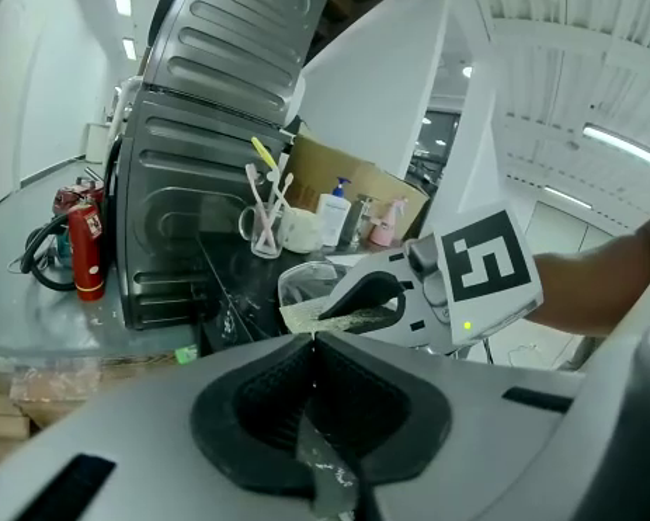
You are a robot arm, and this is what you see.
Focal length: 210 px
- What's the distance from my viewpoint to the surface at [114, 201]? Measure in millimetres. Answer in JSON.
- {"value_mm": 443}
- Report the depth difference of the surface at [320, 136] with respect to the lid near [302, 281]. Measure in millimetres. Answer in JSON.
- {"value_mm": 1254}
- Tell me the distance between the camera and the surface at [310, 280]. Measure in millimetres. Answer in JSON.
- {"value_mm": 389}
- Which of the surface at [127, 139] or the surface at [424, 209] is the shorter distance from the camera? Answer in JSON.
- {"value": "surface at [127, 139]"}
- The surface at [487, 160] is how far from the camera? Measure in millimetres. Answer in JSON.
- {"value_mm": 1753}
